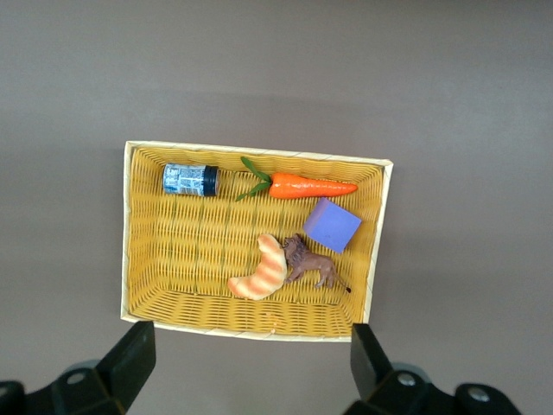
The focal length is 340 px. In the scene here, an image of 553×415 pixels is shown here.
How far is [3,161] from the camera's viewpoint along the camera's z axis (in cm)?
53.8

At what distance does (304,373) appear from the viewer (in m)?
0.604

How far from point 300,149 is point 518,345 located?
0.532 m

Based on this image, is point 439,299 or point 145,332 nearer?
point 145,332

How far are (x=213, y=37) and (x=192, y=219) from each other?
0.950 feet

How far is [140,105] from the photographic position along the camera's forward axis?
530mm

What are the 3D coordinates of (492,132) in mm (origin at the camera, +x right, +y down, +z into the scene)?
(353, -126, 548)

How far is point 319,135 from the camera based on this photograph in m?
0.542

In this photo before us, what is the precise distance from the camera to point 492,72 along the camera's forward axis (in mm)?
533

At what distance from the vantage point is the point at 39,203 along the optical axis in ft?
1.803

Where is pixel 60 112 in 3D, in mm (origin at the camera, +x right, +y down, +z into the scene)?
(-349, -153, 529)

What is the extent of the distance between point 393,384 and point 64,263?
61.4cm

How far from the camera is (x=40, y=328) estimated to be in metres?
0.581

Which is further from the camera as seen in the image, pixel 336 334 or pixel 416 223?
pixel 416 223

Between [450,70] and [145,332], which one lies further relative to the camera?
[450,70]

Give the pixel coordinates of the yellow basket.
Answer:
[130,258]

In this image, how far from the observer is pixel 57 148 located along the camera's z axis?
21.15 inches

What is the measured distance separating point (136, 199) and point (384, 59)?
44.4 centimetres
